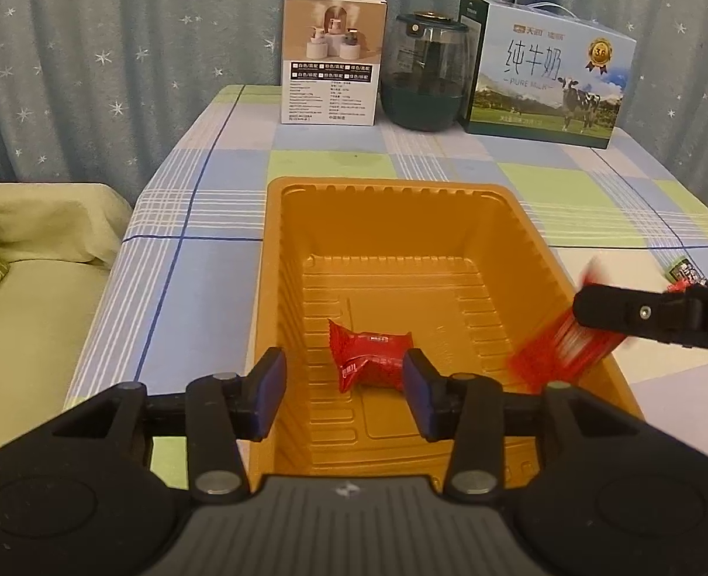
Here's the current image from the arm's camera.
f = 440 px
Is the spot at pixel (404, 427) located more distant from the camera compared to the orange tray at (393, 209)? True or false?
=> false
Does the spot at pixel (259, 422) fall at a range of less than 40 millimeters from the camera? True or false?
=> false
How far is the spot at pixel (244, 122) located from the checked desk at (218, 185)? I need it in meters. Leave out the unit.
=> 0.177
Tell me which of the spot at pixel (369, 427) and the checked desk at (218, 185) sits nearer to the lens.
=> spot at pixel (369, 427)
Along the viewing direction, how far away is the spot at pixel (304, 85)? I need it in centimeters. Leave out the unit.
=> 54.8
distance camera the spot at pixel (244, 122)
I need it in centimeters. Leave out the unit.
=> 57.8
